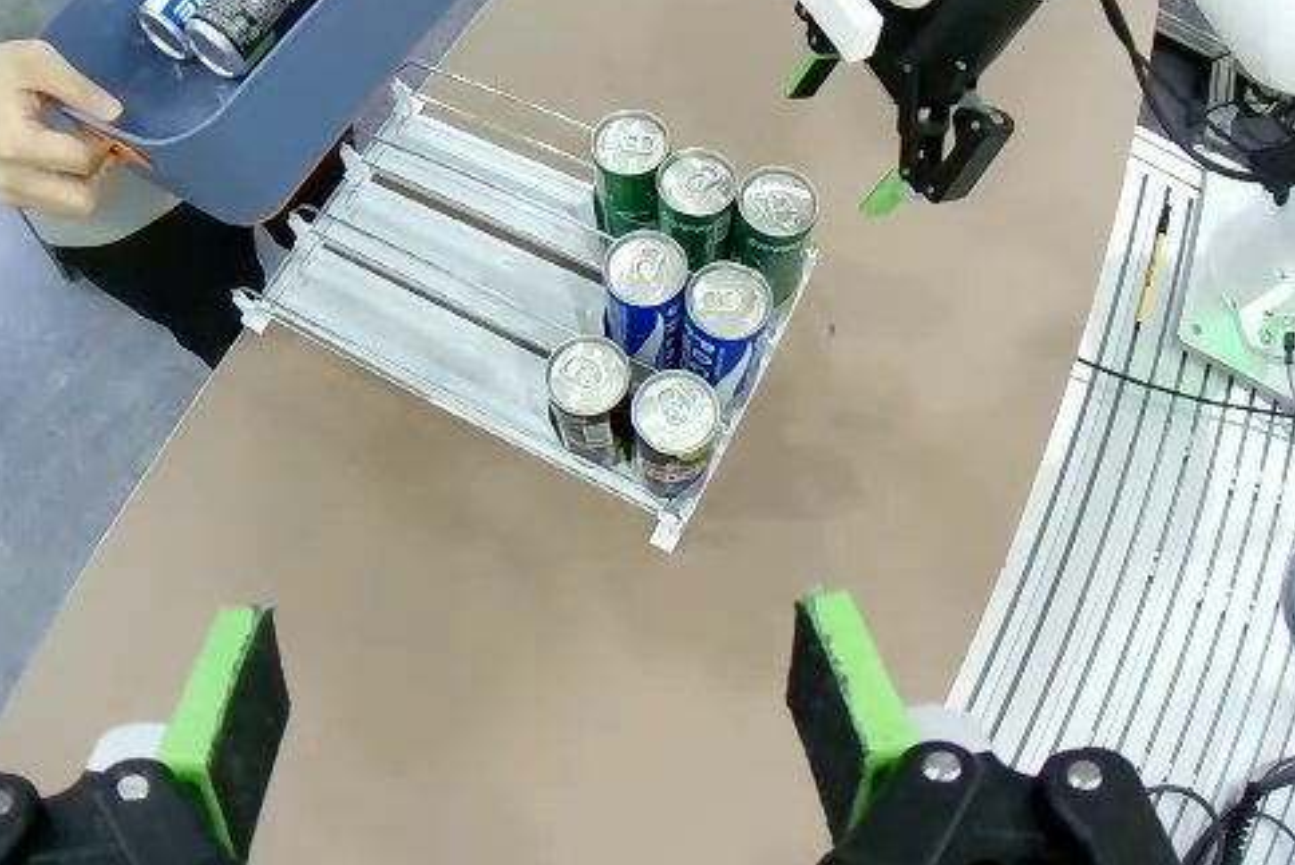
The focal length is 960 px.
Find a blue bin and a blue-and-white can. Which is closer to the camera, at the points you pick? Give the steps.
Blue bin: pixel (228, 143), depth ≈ 49.4 cm
Blue-and-white can: pixel (729, 303), depth ≈ 56.2 cm
Comparison: 49.4 < 56.2
Closer to the camera: blue bin
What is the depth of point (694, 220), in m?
0.598
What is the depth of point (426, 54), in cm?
202.4
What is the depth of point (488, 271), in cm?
74.2
